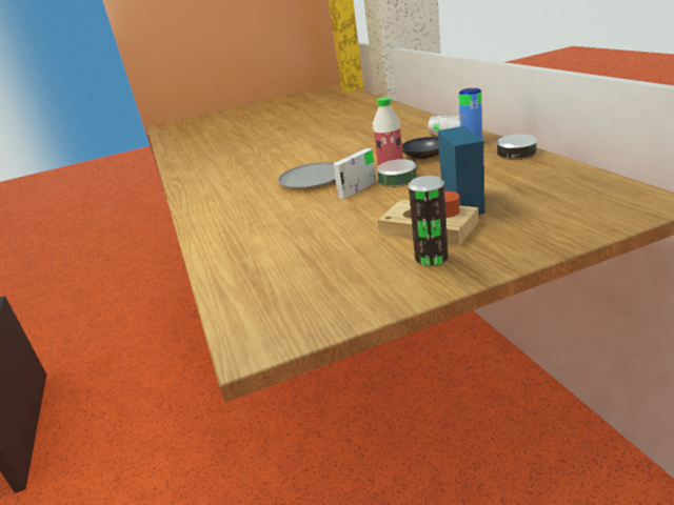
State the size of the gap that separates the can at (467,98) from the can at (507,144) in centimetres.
6.7 centimeters
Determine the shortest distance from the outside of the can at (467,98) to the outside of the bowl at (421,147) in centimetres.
4.4 centimeters
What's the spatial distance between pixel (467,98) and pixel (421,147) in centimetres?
15.9 centimeters
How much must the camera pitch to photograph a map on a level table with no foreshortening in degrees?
62°
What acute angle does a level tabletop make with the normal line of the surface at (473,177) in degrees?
0°
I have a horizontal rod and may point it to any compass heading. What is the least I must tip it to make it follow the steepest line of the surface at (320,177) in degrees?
3°
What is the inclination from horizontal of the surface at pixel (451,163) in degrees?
90°
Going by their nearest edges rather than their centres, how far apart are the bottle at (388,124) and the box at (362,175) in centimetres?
4.7 centimeters
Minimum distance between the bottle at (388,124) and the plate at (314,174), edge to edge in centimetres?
7.9 centimeters
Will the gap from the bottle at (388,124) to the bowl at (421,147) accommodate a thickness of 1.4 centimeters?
yes
